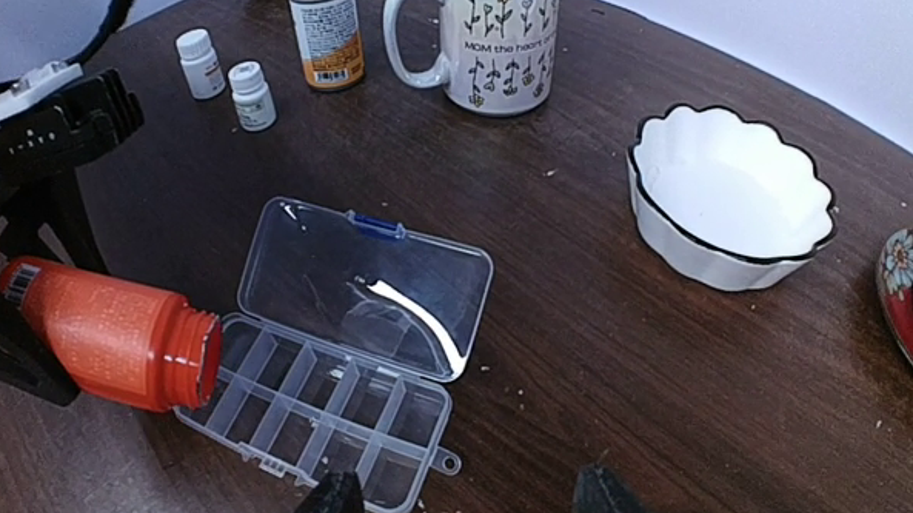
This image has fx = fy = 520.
(1) Which way, left or right, should the orange bottle @ column 131, row 341 be dragged across the image to reach the red saucer @ column 910, row 248?
A: left
B: right
Solution: B
(2) Considering only the image, should the white scalloped bowl @ column 733, row 205 be slid left or right to align with the gripper?
A: left
B: right
Solution: A
(3) Vertically in the frame, which direction is the orange bottle @ column 131, row 341 from the red saucer @ column 910, row 248: down or up?
A: down
B: up
Solution: A
(4) If the robot picked up the orange bottle @ column 131, row 341 and carried it over to the white scalloped bowl @ column 733, row 205, would it move up or down in the image?
A: down
B: up
Solution: B
(5) To get to the orange bottle @ column 131, row 341, which way along the depth axis does the white scalloped bowl @ column 733, row 205 move, closer to the camera or farther from it?
A: farther
B: closer
Solution: B
(6) Measured from the camera, is the orange bottle @ column 131, row 341 farther or closer than the red saucer @ column 910, row 248?
A: farther
B: closer
Solution: B
